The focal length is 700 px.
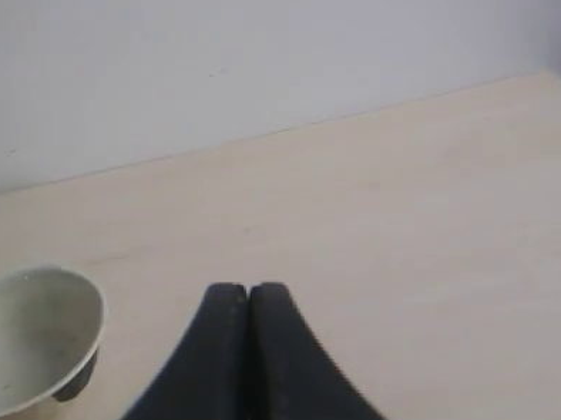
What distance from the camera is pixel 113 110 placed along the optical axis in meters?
0.65

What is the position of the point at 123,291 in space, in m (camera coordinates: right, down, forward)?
(-0.121, 0.062, 0.541)

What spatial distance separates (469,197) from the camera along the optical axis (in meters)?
0.59

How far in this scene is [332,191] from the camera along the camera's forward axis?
2.024ft

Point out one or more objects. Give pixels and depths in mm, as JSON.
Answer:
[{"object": "bowl", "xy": [3, 352], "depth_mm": 484}]

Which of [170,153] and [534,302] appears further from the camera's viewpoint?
[170,153]

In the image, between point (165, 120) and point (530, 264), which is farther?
point (165, 120)

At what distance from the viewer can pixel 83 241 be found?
59.6 cm

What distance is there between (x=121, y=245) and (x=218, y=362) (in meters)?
0.51

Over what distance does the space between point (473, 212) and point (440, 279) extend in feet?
0.28

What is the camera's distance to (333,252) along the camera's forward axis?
21.72 inches

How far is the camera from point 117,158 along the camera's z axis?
68.1cm

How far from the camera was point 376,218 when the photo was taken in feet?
1.90

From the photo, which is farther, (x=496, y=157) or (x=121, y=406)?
(x=496, y=157)

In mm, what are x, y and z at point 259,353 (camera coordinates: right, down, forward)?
(-3, 19, 96)

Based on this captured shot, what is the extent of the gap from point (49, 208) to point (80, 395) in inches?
9.02

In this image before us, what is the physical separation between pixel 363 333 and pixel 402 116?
0.963 ft

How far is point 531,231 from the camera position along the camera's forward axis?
55.0cm
